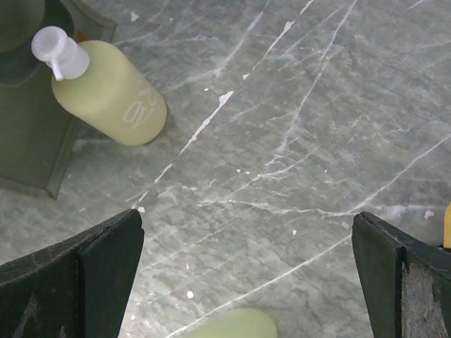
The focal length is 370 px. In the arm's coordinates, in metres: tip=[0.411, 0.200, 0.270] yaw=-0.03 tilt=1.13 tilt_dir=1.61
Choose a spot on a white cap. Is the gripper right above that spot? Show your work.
White cap: at (52, 46)
Going straight down, the gripper lands at: (292, 247)
Offset right in the picture ~ -0.179 m
Offset up in the picture ~ 0.149 m
Picture right, in the arm's axes = (cos(yaw), sin(yaw)) = (cos(-0.03), sin(-0.03)) = (1.000, -0.030)
Picture up, in the arm's axes = (-sin(yaw), cos(yaw)) = (0.030, 1.000)
Move = offset right * picture right + offset up * picture up = -0.179 * (1.000, -0.030) + 0.149 * (0.030, 1.000) = (-0.175, 0.154) m
New position = tip + move = (0.411, 0.200) + (-0.175, 0.154) = (0.236, 0.354) m
Length of the move = sqrt((-0.175)**2 + 0.154**2) = 0.233 m
Lined up (within 0.02 m)? 0.233 >= 0.02, so no
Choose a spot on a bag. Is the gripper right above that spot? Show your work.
Bag: at (12, 134)
Going straight down, the gripper lands at: (292, 247)
Offset right in the picture ~ -0.289 m
Offset up in the picture ~ 0.112 m
Picture right, in the arm's axes = (cos(yaw), sin(yaw)) = (cos(-0.03), sin(-0.03)) = (1.000, -0.030)
Picture up, in the arm's axes = (-sin(yaw), cos(yaw)) = (0.030, 1.000)
Move = offset right * picture right + offset up * picture up = -0.289 * (1.000, -0.030) + 0.112 * (0.030, 1.000) = (-0.286, 0.121) m
New position = tip + move = (0.411, 0.200) + (-0.286, 0.121) = (0.125, 0.321) m
Length of the move = sqrt((-0.286)**2 + 0.121**2) = 0.311 m
Lined up (within 0.02 m)? 0.311 >= 0.02, so no
